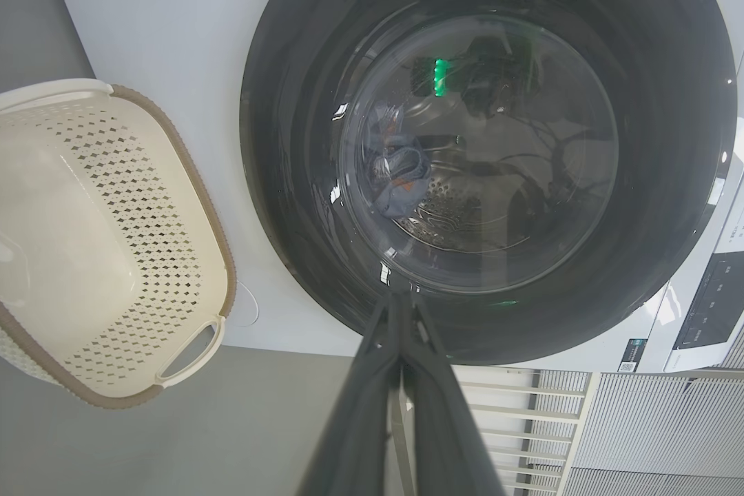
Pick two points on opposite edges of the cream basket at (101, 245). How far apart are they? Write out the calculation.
Real size ≈ 29.1 cm
Opposite edges: (101, 82), (101, 406)
Size in pixels = 406 - 82 = 324 px
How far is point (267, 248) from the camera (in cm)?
45.4
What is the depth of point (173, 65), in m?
0.353
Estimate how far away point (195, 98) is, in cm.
36.7
